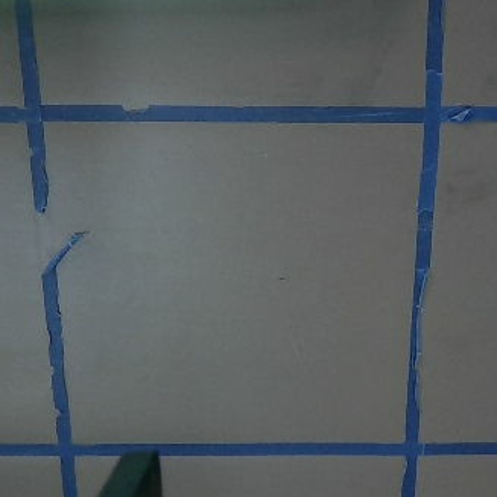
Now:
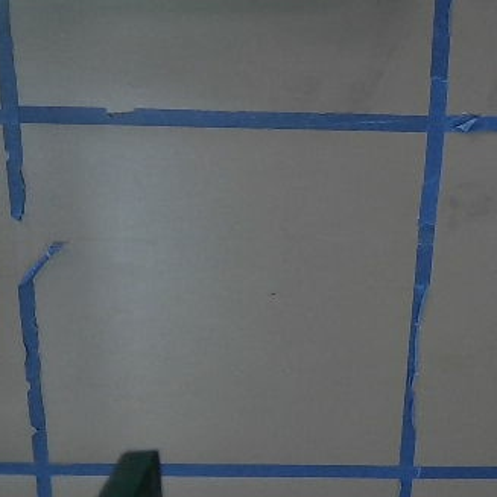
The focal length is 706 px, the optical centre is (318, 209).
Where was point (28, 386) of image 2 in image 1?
[52, 371]
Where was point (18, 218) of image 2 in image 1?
[42, 210]
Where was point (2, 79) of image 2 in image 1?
[25, 80]
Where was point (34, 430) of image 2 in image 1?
[57, 413]
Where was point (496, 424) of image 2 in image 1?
[496, 402]
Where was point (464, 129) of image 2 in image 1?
[459, 120]
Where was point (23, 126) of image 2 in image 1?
[45, 124]
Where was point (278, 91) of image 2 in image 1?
[283, 87]
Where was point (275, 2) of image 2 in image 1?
[279, 3]
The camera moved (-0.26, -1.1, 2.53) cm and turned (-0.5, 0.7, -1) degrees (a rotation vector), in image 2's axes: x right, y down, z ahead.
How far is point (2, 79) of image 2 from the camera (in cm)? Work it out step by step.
In image 1: (25, 80)
Lens distortion: small
Corrected for the turn = (25, 80) rotated by (0.5, -0.7, 1) degrees = (17, 68)
Shift in x = 17 - 2 = 15 px
Pixels from centre = 17 - 318 = -301 px
Depth = (focal length * move right - pixels from centre * move ahead) / shift = (706 * (-0.26) - (-301) * 2.53) / 15 = (-183.56 - (-761.53)) / 15 = 577.97 / 15 = 38.5 cm
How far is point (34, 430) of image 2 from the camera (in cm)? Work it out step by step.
In image 1: (57, 413)
Lens distortion: small
Corrected for the turn = (57, 413) rotated by (0.5, -0.7, 1) degrees = (44, 403)
Shift in y = 403 - 430 = -27 px
Pixels from centre = 403 - 209 = 194 px
Depth = (focal length * move down - pixels from centre * move ahead) / shift = (706 * (-1.1) - 194 * 2.53) / (-27) = (-776.6 - 490.82) / (-27) = -1267.42 / (-27) = 46.9 cm
